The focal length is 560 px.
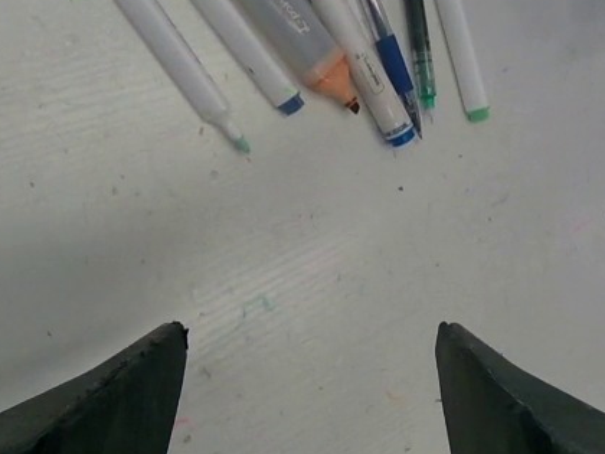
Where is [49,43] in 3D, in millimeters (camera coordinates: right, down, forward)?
(-95, -69, 220)

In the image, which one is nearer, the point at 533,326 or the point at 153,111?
the point at 153,111

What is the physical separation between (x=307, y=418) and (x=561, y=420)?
20.6cm

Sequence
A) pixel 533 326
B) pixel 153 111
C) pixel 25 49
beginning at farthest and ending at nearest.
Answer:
pixel 533 326 > pixel 153 111 > pixel 25 49

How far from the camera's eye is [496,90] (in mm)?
320

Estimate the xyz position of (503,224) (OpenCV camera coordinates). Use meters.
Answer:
(0.119, -0.002, 0.326)

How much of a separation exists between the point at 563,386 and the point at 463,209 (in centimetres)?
14.8

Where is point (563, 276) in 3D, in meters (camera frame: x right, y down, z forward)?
(0.170, 0.032, 0.351)

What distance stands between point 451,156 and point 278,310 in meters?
0.13

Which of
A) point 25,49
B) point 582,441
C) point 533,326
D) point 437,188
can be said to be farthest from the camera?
point 533,326

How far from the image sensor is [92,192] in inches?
8.96

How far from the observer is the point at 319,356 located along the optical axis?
274 millimetres

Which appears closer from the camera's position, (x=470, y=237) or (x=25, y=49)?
(x=25, y=49)

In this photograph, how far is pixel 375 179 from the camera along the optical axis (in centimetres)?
28.5

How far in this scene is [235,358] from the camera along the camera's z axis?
10.06 inches

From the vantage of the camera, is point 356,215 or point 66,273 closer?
point 66,273

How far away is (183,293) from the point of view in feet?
0.80

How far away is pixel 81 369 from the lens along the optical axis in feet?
0.75

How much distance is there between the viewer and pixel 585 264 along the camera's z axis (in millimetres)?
360

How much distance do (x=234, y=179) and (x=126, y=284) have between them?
0.209 feet

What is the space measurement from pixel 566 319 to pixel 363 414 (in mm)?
161

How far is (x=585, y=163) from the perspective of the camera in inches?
14.05

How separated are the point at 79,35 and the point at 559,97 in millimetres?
276
